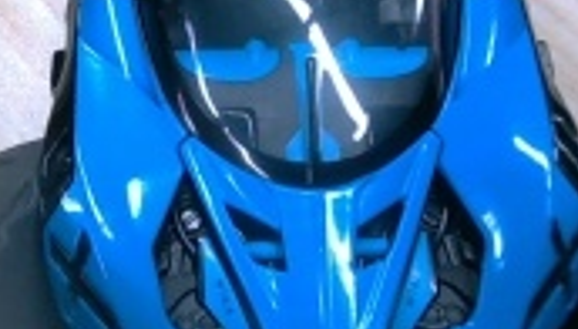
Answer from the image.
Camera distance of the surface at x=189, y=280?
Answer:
0.076 m
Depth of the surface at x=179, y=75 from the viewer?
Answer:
0.082 m
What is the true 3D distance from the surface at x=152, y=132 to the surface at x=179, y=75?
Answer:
0.008 m
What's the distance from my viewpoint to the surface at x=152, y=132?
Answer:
0.079 m
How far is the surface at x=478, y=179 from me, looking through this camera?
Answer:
0.079 m
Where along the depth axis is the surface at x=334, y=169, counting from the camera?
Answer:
0.079 m
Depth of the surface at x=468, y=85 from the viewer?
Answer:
0.084 m
